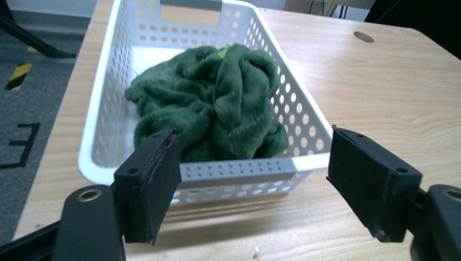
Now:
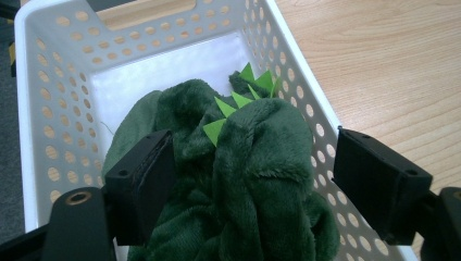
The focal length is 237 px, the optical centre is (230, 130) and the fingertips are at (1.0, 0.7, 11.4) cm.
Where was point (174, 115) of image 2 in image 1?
[195, 57]
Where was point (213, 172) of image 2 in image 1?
[221, 65]
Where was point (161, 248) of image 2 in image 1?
[165, 117]
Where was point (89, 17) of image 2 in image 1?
[156, 6]
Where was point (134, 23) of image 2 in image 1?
[177, 22]
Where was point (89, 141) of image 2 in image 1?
[124, 79]
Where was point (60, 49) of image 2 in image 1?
[128, 18]
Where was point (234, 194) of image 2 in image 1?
[232, 69]
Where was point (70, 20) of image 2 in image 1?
[144, 2]
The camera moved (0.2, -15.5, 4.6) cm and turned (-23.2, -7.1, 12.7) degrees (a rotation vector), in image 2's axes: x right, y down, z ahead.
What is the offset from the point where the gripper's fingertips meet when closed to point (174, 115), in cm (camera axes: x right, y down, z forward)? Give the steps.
In image 1: (195, 57)
Lens distortion: small
With the camera's turn undone = (195, 57) rotated by (23.2, 7.1, -12.7) degrees = (189, -58)
Shift in y = -58 − 115 = -173 px
Pixels from centre = -58 − 130 = -188 px
Depth = (focal length × move down − pixels from centre × move ahead) / shift = (237 × (-15.5) − (-188) × 4.6) / (-173) = (-3673.5 − (-864.8)) / (-173) = -2808.7 / (-173) = 16.2 cm
Right of the camera = (x − centre x) × depth / focal length = (174 − 230) × 16.2 / 237 = -3.8 cm
Down from the camera = (y − centre y) × depth / focal length = (115 − 130) × 16.2 / 237 = -1.0 cm
From the fingertips = (right, down, depth) − fingertips = (-3.8, -1.0, 16.2) − (1.0, 0.7, 11.4) = (-4.8, -1.7, 4.8) cm
Is that point where the fingertips would close? no
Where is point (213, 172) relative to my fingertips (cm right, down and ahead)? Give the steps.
In image 1: (221, 65)
Lens distortion: small
With the camera's turn undone = (221, 65) rotated by (23.2, 7.1, -12.7) degrees = (222, -57)
Shift in y = -57 − 172 = -229 px
Pixels from centre = -57 − 130 = -187 px
Depth = (focal length × move down − pixels from centre × move ahead) / shift = (237 × (-15.5) − (-187) × 4.6) / (-229) = (-3673.5 − (-860.2)) / (-229) = -2813.3 / (-229) = 12.3 cm
Right of the camera = (x − centre x) × depth / focal length = (213 − 230) × 12.3 / 237 = -0.9 cm
Down from the camera = (y − centre y) × depth / focal length = (172 − 130) × 12.3 / 237 = 2.2 cm
From the fingertips = (right, down, depth) − fingertips = (-0.9, 2.2, 12.3) − (1.0, 0.7, 11.4) = (-1.9, 1.5, 0.9) cm
Is that point where the fingertips would close? maybe
